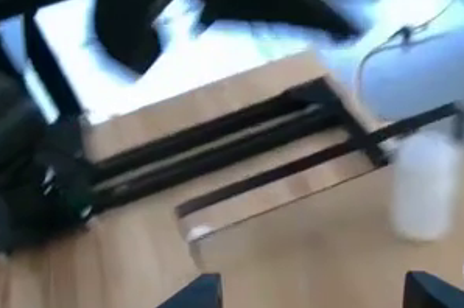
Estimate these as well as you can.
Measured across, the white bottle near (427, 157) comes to 3.6 centimeters.
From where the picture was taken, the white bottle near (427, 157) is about 27.2 centimeters away.
